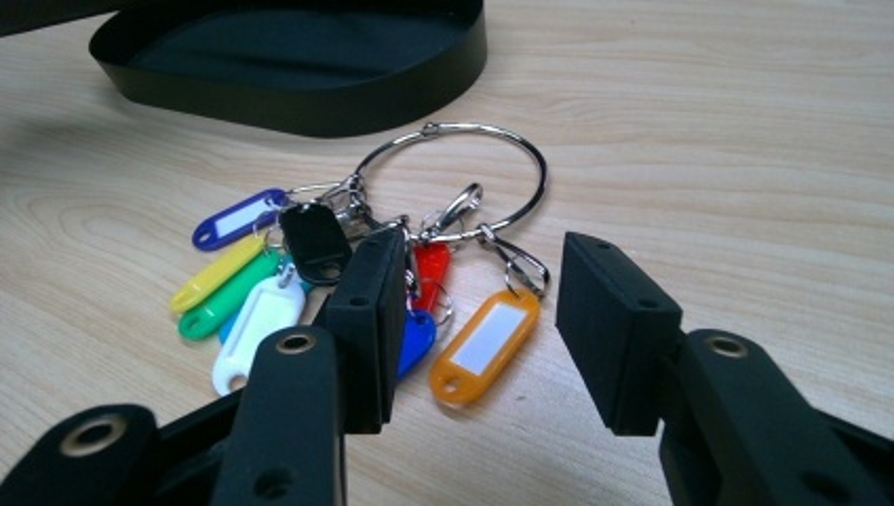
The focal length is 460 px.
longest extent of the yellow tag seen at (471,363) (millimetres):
46
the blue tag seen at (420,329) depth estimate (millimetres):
151
